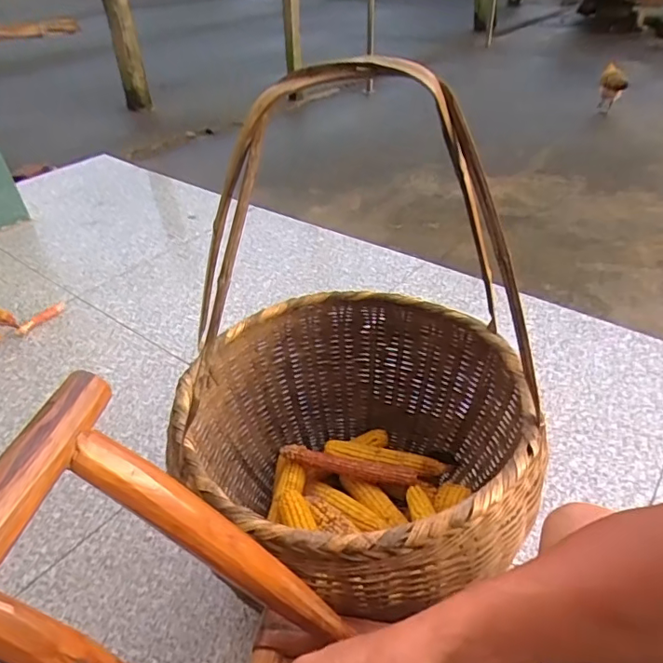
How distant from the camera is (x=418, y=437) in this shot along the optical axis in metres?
1.04

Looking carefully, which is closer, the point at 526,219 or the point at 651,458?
the point at 651,458

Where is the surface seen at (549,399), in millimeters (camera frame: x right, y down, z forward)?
(509, 160, 1206)

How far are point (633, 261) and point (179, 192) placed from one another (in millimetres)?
1802

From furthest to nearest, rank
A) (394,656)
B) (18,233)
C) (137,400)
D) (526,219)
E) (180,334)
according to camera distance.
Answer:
(526,219), (18,233), (180,334), (137,400), (394,656)

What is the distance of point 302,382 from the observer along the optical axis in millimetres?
1048

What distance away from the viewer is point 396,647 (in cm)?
32.3

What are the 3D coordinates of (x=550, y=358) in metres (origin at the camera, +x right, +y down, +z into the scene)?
(0.561, 0.068, 1.324)

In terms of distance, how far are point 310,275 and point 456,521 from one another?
1.23 m

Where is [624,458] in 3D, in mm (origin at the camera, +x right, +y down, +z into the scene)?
(602, 261, 1064)

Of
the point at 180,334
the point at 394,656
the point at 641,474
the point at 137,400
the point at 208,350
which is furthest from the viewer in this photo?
the point at 180,334

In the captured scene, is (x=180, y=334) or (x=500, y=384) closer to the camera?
(x=500, y=384)

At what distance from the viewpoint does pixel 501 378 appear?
2.845 feet

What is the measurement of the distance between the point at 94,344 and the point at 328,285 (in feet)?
2.32

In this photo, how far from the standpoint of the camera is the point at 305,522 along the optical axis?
85.2 cm

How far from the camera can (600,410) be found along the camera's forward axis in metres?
1.18

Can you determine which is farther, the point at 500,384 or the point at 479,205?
the point at 500,384

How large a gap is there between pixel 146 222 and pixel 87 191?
49.8 centimetres

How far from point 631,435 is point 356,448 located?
613 mm

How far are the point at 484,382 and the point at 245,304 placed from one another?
0.87 metres

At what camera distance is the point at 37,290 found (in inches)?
66.44

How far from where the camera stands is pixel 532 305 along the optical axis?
1.50 meters

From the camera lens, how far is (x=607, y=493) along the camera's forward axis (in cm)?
99.7
